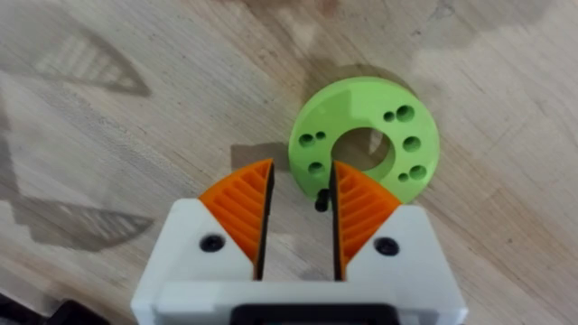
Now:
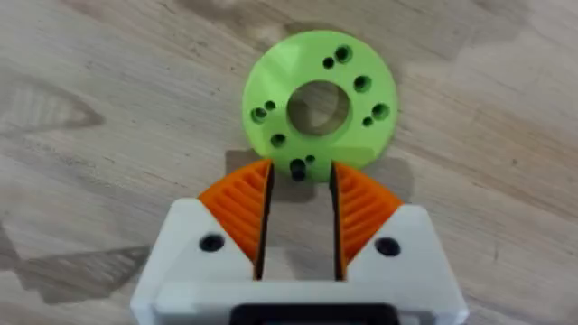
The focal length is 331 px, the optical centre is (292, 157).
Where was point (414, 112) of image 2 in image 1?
[441, 174]
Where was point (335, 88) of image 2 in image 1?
[380, 133]
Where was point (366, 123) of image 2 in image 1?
[401, 178]
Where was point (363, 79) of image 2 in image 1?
[414, 139]
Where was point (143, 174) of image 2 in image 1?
[171, 153]
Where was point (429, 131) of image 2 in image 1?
[447, 194]
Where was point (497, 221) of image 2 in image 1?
[473, 283]
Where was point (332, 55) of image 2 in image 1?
[394, 111]
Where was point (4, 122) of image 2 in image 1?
[46, 63]
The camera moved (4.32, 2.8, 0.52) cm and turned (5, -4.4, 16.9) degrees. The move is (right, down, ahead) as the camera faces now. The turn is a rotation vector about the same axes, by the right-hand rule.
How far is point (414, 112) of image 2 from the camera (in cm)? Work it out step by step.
In image 1: (441, 174)
Lens distortion: small
Corrected for the turn = (441, 174) rotated by (-5, 4.4, -16.9) degrees = (476, 154)
Shift in x = 476 - 414 = 62 px
Pixels from centre = 476 - 292 = 184 px
Depth = (focal length * move right - pixels from centre * move ahead) / shift = (331 * 4.32 - 184 * 0.52) / 62 = (1429.92 - 95.68) / 62 = 1334.24 / 62 = 21.5 cm
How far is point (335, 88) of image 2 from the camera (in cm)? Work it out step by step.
In image 1: (380, 133)
Lens distortion: small
Corrected for the turn = (380, 133) rotated by (-5, 4.4, -16.9) degrees = (400, 133)
Shift in x = 400 - 335 = 65 px
Pixels from centre = 400 - 292 = 108 px
Depth = (focal length * move right - pixels from centre * move ahead) / shift = (331 * 4.32 - 108 * 0.52) / 65 = (1429.92 - 56.16) / 65 = 1373.76 / 65 = 21.1 cm
